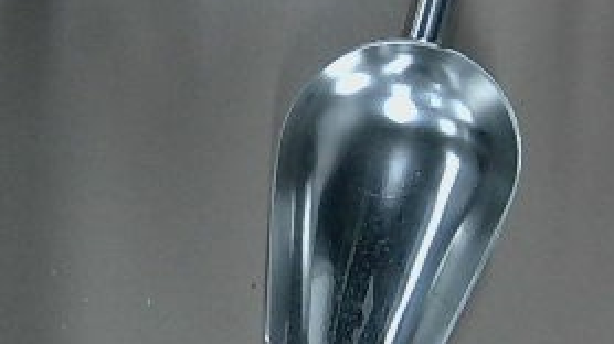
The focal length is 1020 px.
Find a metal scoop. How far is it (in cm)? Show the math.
Pixel: (400, 140)
Endpoints: (329, 65), (519, 141)
Size in pixels = √((519 − 329)² + (141 − 65)²) = 205 px
Actual size ≈ 8.3 cm
Depth = focal length × actual size / size in pixels = 1020 × 8.3 / 205 = 41.3 cm
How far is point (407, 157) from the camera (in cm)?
42.3
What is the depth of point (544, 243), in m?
0.45
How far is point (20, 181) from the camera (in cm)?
44.6
